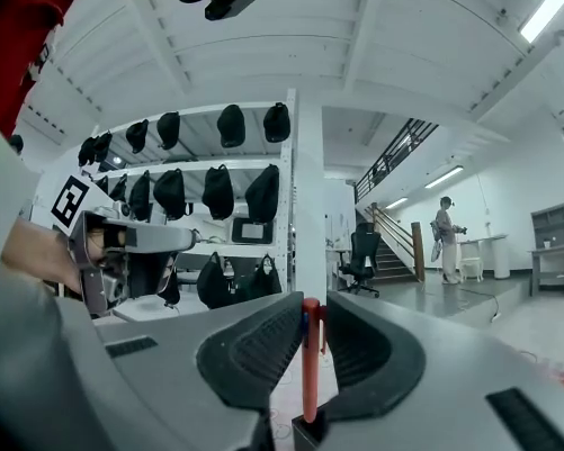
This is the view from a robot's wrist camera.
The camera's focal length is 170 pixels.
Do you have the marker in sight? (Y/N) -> Y.
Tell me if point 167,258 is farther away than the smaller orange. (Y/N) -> No smaller orange visible.
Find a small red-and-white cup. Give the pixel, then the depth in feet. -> Not in the image.
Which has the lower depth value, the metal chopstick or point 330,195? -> Metal chopstick not found.
